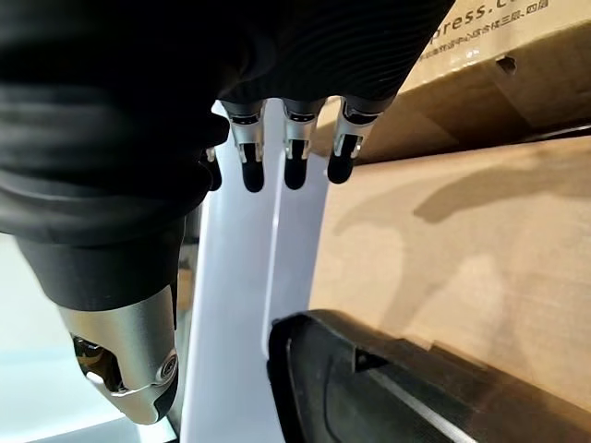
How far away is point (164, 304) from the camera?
0.238 feet

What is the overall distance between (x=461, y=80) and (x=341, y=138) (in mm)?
74

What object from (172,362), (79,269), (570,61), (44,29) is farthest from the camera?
(570,61)

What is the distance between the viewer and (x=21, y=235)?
0.162 ft

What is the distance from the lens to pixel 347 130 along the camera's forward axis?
0.446 feet

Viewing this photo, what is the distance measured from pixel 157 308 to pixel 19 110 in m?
0.05

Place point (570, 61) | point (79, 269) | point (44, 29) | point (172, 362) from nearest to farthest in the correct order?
1. point (44, 29)
2. point (79, 269)
3. point (172, 362)
4. point (570, 61)

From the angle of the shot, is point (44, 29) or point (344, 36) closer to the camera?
point (44, 29)

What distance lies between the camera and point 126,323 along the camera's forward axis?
0.07m

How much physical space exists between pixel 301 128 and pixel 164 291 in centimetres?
10.8

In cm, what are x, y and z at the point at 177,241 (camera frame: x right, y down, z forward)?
(-2.4, 0.1, 6.7)

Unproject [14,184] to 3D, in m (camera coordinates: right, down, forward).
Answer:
(-0.042, -0.008, 0.046)

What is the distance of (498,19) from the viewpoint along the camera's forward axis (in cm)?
13.2

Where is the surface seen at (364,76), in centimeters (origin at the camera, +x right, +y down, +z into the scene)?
(2.2, -4.4, 7.9)

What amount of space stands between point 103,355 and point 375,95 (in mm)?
105

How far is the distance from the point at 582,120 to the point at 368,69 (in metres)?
0.18

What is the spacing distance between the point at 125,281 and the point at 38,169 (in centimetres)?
2.6

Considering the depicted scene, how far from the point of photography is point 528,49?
0.411ft

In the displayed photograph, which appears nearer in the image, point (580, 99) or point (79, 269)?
point (79, 269)

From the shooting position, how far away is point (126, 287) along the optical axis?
0.06 meters

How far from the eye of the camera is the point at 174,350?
0.277ft

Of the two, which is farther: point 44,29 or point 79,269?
point 79,269

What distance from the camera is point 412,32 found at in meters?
0.07
